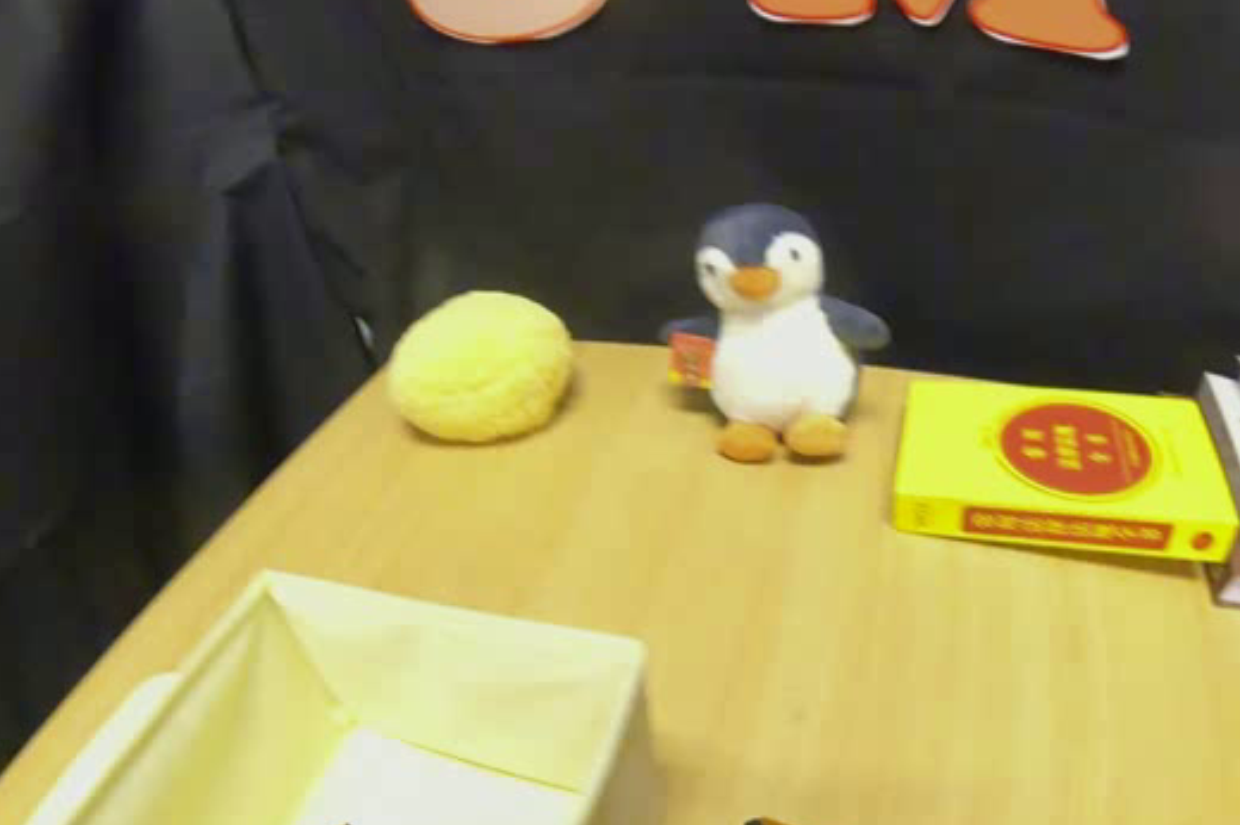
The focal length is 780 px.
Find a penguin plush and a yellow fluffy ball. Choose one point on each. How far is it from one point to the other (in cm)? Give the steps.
Penguin plush: pixel (773, 337), depth ≈ 58.9 cm
Yellow fluffy ball: pixel (480, 366), depth ≈ 64.1 cm
Gap in the image plane ≈ 23.6 cm
Depth gap = 64.1 - 58.9 = 5.2 cm
Straight-line distance = √(gap in the image plane² + depth gap²) = √(23.6² + 5.2²) = 24.2 cm
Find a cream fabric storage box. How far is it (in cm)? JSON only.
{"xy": [516, 683], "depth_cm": 31.8}
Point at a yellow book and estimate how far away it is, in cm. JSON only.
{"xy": [1064, 468], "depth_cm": 47.3}
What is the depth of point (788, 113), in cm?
65.6
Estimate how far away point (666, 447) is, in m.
0.648
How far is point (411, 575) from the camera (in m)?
0.584
